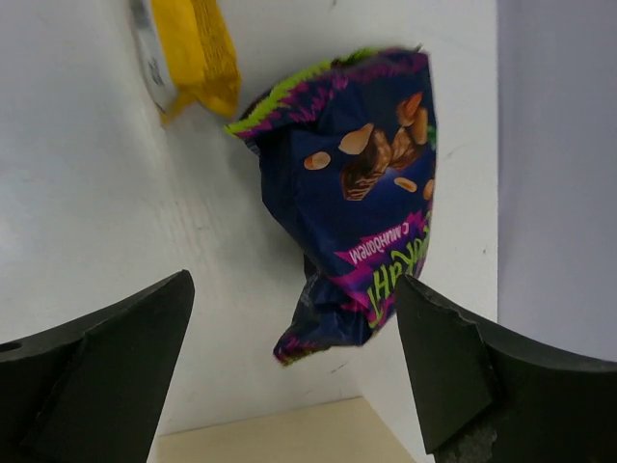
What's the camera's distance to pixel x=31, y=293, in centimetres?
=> ~23 centimetres
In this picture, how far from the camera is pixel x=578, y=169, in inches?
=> ~13 inches
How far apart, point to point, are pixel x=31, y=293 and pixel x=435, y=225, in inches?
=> ~13 inches
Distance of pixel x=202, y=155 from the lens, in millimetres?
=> ~256 millimetres
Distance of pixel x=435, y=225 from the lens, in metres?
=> ~0.38 metres
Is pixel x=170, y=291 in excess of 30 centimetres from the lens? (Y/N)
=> N
